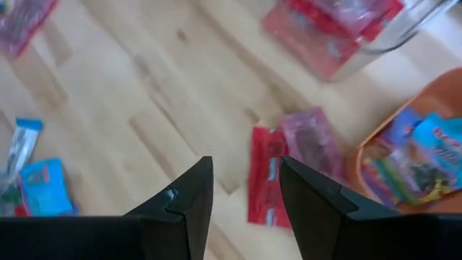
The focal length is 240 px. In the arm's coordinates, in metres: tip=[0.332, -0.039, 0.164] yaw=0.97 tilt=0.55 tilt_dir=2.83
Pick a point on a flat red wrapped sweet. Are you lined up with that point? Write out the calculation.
Flat red wrapped sweet: at (266, 184)
Going straight down, the gripper lands at: (264, 168)
Error right in the image ≈ 0.002 m
Error up in the image ≈ -0.018 m
Image right, in the arm's axes = (cos(yaw), sin(yaw)) = (cos(0.97), sin(0.97)) = (0.565, 0.825)
Image up, in the arm's axes = (-sin(yaw), cos(yaw)) = (-0.825, 0.565)
Move = error right * image right + error up * image up = 0.002 * (0.565, 0.825) + (-0.018) * (-0.825, 0.565) = (0.016, -0.009) m
New position = tip + move = (0.332, -0.039) + (0.016, -0.009) = (0.348, -0.048) m
Length of the move = sqrt(0.016^2 + (-0.009)^2) = 0.018 m
Lined up (within 0.02 m)? 0.018 < 0.02, so yes
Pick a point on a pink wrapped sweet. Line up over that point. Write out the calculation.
Pink wrapped sweet: at (311, 148)
Going straight down, the gripper lands at: (264, 168)
Error right in the image ≈ 0.054 m
Error up in the image ≈ 0.022 m
Image right, in the arm's axes = (cos(yaw), sin(yaw)) = (cos(0.97), sin(0.97)) = (0.565, 0.825)
Image up, in the arm's axes = (-sin(yaw), cos(yaw)) = (-0.825, 0.565)
Move = error right * image right + error up * image up = 0.054 * (0.565, 0.825) + 0.022 * (-0.825, 0.565) = (0.012, 0.057) m
New position = tip + move = (0.332, -0.039) + (0.012, 0.057) = (0.344, 0.018) m
Length of the move = sqrt(0.012^2 + 0.057^2) = 0.058 m
Lined up already (within 0.02 m)? 0.058 >= 0.02, so no
